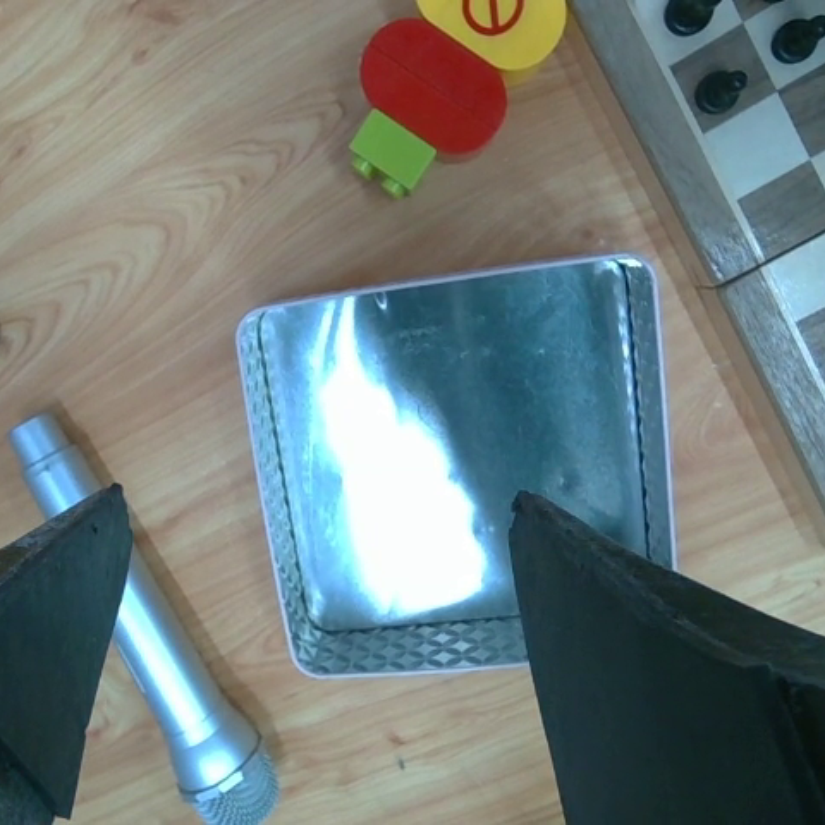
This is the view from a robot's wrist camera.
Question: sideways offset the grey metal tray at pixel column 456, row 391 vs gripper
Report lengths in mm.
Answer: 63 millimetres right.

Question: Would the grey metal tray remain out ahead of the end effector after it moves 60 millimetres forward? (Y/N)
Answer: Y.

